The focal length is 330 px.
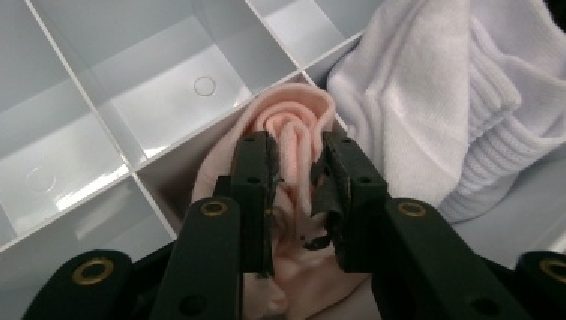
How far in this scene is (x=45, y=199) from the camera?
0.456 feet

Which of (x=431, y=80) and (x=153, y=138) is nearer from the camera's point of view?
(x=431, y=80)

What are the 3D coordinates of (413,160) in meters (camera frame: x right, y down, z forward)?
(0.036, 0.000, 0.091)

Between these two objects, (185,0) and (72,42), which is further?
(185,0)

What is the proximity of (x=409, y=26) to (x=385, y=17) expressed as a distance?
0.037 feet

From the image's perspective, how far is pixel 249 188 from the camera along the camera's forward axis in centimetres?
7.6

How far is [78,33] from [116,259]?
0.392 ft

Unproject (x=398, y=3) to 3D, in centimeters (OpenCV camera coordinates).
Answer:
(3.6, -4.9, 10.4)

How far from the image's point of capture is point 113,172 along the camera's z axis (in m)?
0.146

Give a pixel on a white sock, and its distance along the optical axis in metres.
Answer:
[443,93], 0.093 metres

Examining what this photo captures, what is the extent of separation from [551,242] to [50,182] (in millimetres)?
180

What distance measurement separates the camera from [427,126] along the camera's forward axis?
3.68 inches

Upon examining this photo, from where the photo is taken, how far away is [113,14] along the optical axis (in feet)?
0.459

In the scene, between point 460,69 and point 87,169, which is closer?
point 460,69

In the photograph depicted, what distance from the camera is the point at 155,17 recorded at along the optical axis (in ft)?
0.513

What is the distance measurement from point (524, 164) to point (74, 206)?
5.24 inches

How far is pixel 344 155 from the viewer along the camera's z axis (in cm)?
8.8

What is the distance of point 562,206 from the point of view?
0.309ft
